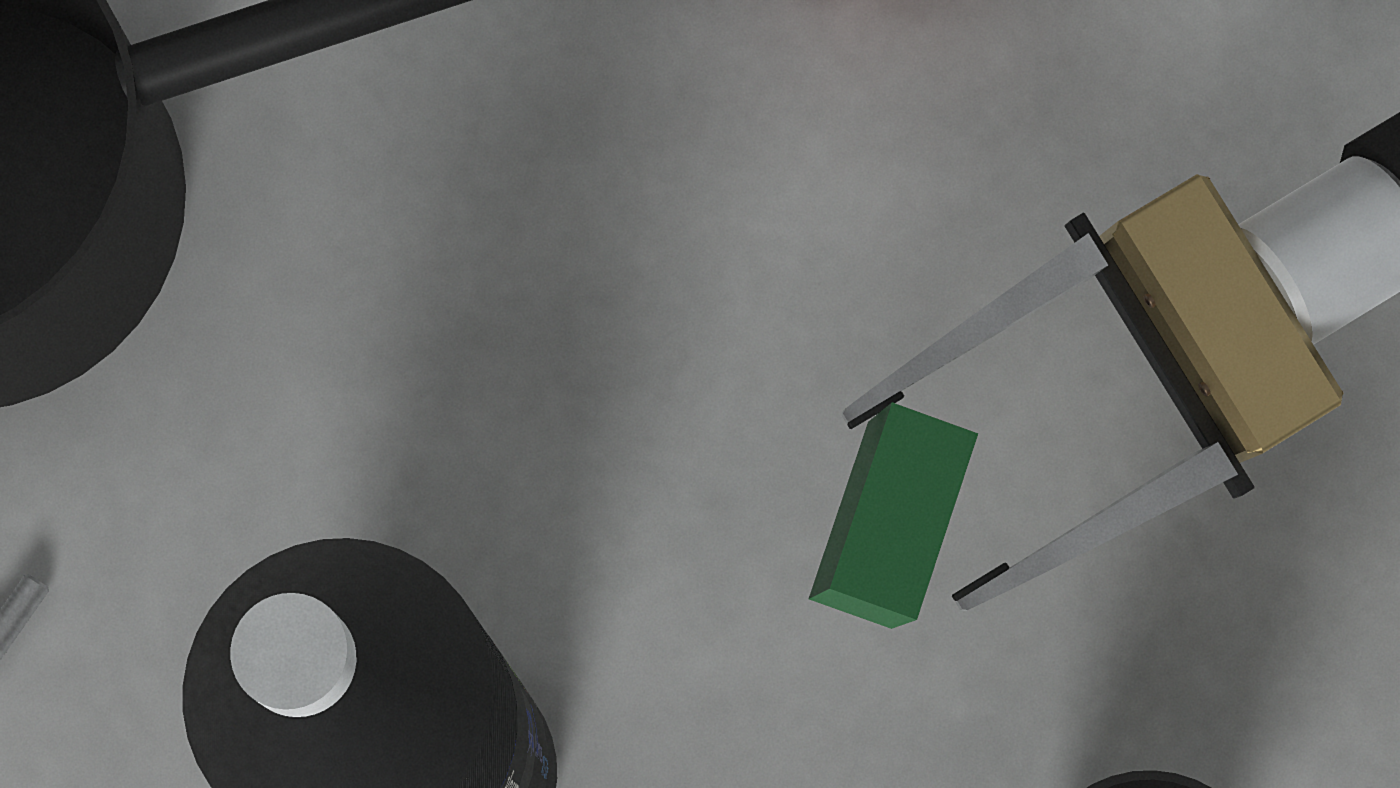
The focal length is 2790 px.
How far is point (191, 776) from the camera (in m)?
1.018
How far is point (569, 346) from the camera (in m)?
1.051
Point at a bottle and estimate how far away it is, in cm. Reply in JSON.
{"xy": [356, 680], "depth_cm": 73.1}
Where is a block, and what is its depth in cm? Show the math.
Pixel: (893, 516)
Edge pixels: (860, 617), (928, 415)
Size in pixels = sqrt((928 - 860)**2 + (617 - 415)**2) = 213 px
Real size ~ 6.9 cm
Depth = focal length * real size / size in pixels = 2790 * 6.9 / 213 = 90.4 cm
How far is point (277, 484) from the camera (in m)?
1.042
